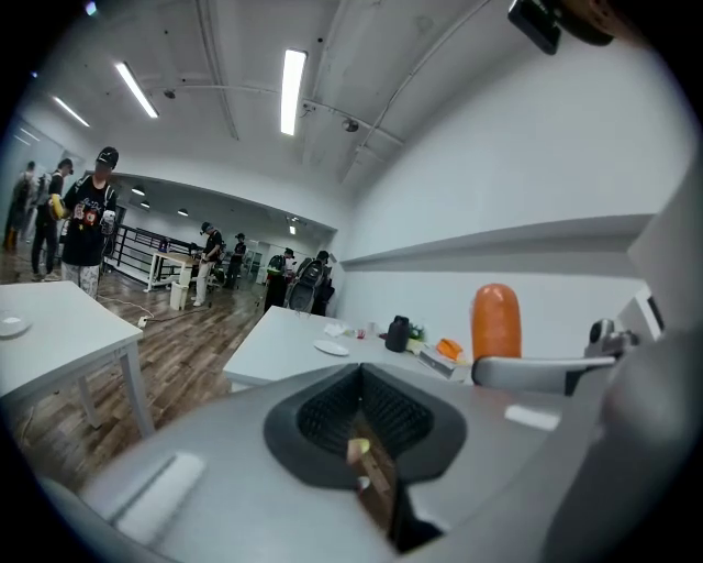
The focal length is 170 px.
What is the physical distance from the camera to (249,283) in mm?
4738

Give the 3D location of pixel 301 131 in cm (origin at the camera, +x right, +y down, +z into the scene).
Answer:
(-85.1, -243.7, 207.9)

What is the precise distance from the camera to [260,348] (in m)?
0.562

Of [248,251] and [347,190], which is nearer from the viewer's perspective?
[347,190]

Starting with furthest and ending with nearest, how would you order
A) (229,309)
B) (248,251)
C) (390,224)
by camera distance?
1. (248,251)
2. (229,309)
3. (390,224)

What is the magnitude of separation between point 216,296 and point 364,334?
3.853 m

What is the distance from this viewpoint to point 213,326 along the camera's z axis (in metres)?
1.902

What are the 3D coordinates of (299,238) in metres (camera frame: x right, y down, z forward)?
(-1.705, -1.357, 4.939)

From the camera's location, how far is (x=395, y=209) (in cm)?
155.9

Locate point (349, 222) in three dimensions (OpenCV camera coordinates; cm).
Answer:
(-8.3, -115.9, 315.4)

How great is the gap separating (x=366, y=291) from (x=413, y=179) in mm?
1331

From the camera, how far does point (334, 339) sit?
920mm

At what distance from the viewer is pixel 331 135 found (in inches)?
79.61

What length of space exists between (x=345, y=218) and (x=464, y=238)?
2.701 meters

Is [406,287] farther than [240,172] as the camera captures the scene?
No

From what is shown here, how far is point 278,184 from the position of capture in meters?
2.701

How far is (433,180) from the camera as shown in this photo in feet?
3.631

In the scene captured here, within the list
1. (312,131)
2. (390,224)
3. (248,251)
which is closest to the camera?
(390,224)

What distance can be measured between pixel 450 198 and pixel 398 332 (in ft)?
2.988

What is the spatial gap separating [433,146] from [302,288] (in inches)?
86.32

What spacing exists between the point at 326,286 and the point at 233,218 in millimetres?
4060

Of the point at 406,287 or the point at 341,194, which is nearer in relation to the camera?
the point at 406,287

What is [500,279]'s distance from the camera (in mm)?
667
